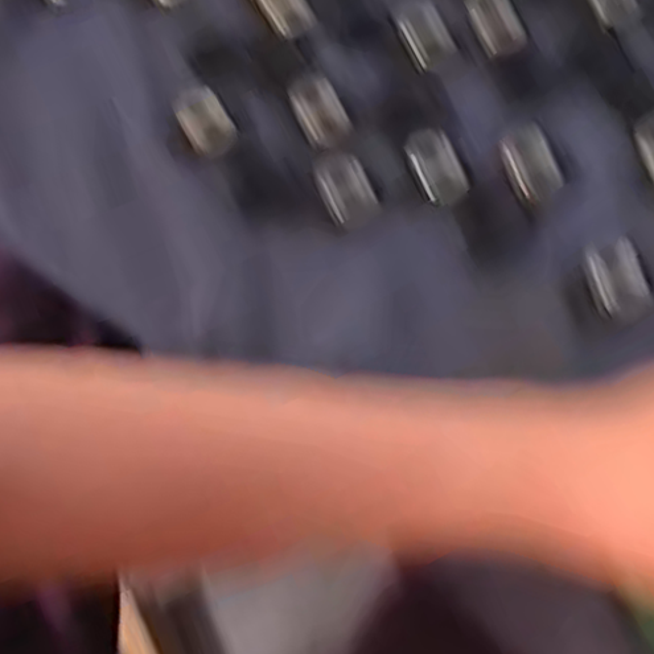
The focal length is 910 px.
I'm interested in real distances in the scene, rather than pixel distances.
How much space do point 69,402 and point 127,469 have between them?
1.11 inches

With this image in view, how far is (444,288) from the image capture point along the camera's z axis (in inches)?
15.39

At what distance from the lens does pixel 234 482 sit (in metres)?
0.299

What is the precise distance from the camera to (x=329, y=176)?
39.0 cm

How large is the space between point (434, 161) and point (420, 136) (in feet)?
0.046

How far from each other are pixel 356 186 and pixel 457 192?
0.148 ft

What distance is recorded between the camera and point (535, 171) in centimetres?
39.0

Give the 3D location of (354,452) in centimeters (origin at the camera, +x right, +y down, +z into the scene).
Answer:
(0.9, 3.9, 29.6)

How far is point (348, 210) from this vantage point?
0.396m

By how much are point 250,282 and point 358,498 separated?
0.169 metres

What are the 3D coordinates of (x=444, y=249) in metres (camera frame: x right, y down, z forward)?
(0.051, -0.034, 0.391)

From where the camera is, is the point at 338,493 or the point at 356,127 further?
the point at 356,127

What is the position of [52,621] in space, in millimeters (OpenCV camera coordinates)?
(-128, 136, 455)

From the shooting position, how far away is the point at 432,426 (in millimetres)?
295

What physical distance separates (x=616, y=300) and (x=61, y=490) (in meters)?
0.223

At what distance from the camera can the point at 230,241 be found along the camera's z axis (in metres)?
0.437

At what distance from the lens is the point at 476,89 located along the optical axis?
41.4cm

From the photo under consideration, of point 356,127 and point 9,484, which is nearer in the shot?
point 9,484

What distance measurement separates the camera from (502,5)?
42.7 cm

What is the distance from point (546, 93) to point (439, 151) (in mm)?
65
